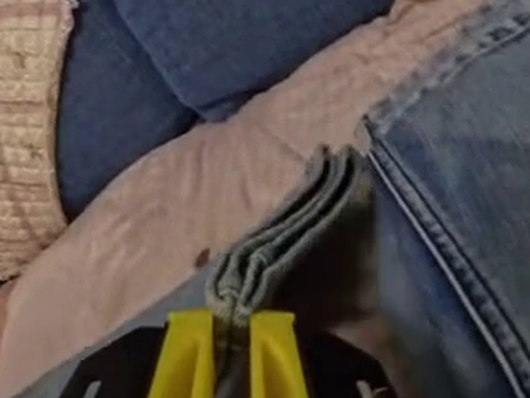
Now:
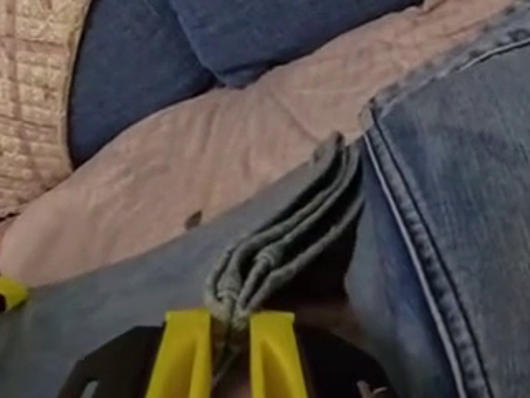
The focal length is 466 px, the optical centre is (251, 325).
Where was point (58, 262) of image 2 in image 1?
[69, 319]
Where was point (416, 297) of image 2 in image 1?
[456, 309]
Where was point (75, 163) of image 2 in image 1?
[69, 217]
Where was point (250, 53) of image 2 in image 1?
[229, 86]
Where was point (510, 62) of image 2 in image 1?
[502, 63]
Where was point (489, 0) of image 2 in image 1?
[454, 0]
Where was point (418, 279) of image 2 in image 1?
[455, 291]
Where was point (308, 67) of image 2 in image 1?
[289, 91]
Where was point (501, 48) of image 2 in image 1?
[485, 50]
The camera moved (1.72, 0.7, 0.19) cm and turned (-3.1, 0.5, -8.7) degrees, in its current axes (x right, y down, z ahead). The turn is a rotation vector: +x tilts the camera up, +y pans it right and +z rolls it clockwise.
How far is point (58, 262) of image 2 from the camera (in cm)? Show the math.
Match in image 1: (69, 319)
Lens distortion: too large to triangulate
Depth by eye ≈ 69.6 cm
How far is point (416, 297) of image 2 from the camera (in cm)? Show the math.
Match in image 1: (456, 309)
Lens distortion: too large to triangulate
Depth by eye ≈ 17.6 cm
